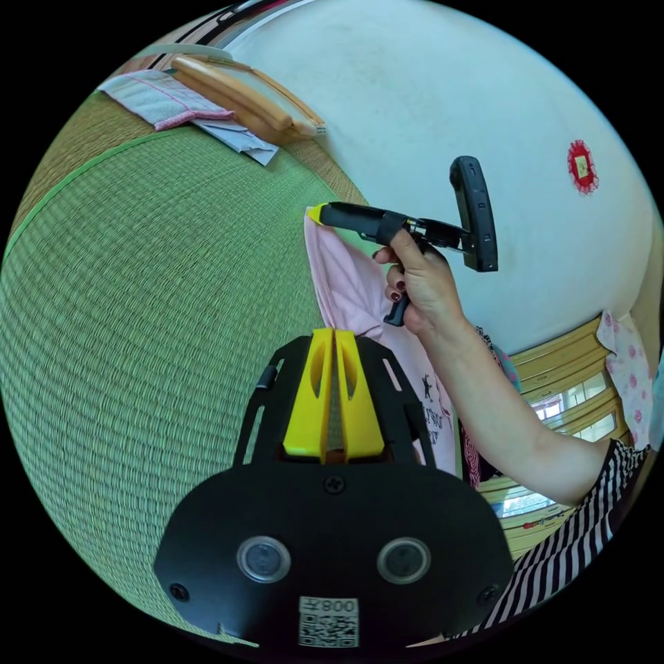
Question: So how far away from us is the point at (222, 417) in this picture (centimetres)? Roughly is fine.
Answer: 11 centimetres.

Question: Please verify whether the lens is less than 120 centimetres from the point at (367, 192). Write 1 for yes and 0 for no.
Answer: 1

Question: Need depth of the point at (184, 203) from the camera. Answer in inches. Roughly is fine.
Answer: 5 inches.

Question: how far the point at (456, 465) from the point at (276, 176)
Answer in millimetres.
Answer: 1038 millimetres.

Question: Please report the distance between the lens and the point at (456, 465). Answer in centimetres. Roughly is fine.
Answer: 60 centimetres.

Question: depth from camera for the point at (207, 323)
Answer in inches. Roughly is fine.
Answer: 5 inches.

